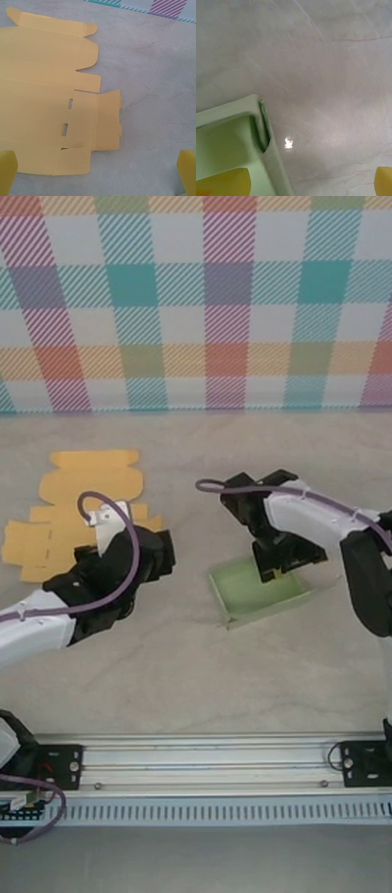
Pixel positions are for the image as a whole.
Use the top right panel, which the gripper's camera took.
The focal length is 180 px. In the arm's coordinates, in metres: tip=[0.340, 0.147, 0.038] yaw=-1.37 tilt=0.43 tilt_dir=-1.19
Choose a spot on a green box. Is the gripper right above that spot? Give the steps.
Green box: at (215, 141)
Spot straight below the gripper: (295, 150)
Offset right in the image: about -0.042 m
Offset up in the image: about 0.022 m
Image right, in the arm's axes = (cos(yaw), sin(yaw)) = (cos(-1.37), sin(-1.37)) = (0.199, -0.980)
Image up, in the arm's axes = (-sin(yaw), cos(yaw)) = (0.980, 0.199)
Move = offset right * image right + offset up * image up = -0.042 * (0.199, -0.980) + 0.022 * (0.980, 0.199) = (0.013, 0.046) m
Goal = tip + move = (0.340, 0.147) + (0.013, 0.046) = (0.353, 0.193) m
Distance to move = sqrt(0.013^2 + 0.046^2) = 0.048 m
Lined up (within 0.02 m)? 0.048 >= 0.02, so no
